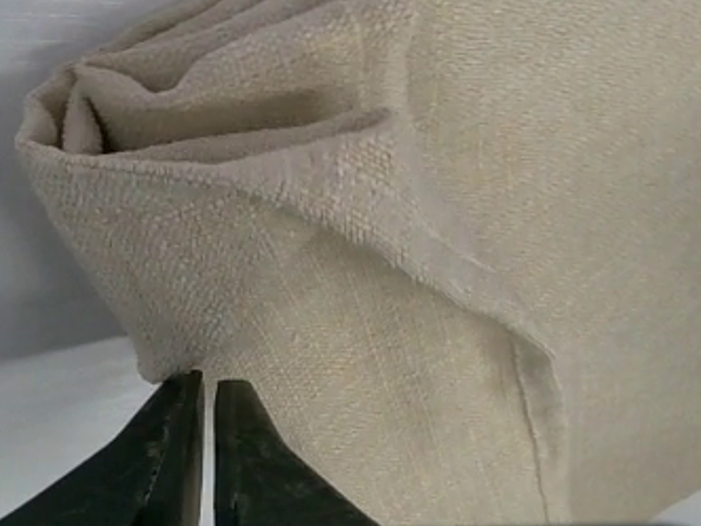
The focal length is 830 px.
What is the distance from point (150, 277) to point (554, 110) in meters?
0.10

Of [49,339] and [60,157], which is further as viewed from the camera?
[49,339]

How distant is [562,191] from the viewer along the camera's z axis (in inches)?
7.85

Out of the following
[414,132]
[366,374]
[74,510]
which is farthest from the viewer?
[366,374]

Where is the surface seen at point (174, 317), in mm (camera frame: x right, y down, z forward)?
(-30, 9, 137)

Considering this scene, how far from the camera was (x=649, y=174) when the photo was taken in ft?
0.71

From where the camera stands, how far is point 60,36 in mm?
122

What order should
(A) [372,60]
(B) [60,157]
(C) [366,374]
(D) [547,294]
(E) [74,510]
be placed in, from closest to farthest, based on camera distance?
(E) [74,510], (B) [60,157], (A) [372,60], (C) [366,374], (D) [547,294]

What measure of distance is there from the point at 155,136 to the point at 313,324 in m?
0.05

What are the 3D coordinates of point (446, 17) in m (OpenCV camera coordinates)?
(0.016, -0.043, 0.152)

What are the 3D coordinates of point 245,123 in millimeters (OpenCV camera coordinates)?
(-17, -22, 132)

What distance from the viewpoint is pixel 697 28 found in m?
0.20

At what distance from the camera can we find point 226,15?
13.1 cm

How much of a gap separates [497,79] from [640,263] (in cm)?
8.7

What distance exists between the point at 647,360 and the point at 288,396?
0.13 m

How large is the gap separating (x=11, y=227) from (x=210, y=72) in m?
0.04

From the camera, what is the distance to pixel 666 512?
0.33 m

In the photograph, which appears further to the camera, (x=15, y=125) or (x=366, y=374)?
(x=366, y=374)

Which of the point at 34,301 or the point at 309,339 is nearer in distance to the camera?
the point at 34,301

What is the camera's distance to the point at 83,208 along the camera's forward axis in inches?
4.70

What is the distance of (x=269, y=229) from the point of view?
0.13 metres

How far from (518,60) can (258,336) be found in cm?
7.5

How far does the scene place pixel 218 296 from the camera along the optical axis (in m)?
0.14
